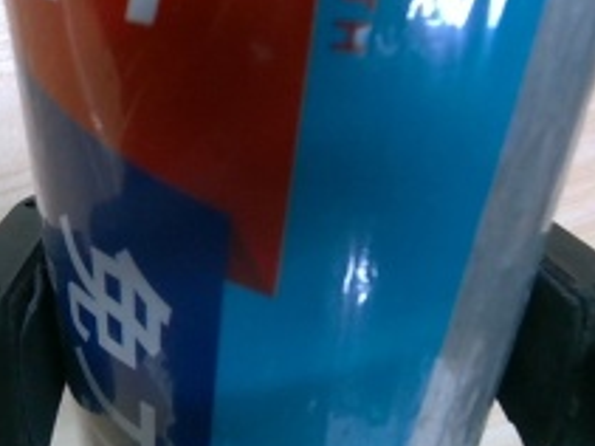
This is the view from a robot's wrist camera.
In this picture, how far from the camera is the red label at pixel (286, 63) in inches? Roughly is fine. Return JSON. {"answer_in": 2}
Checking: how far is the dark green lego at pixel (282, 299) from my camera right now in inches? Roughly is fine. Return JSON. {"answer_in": null}
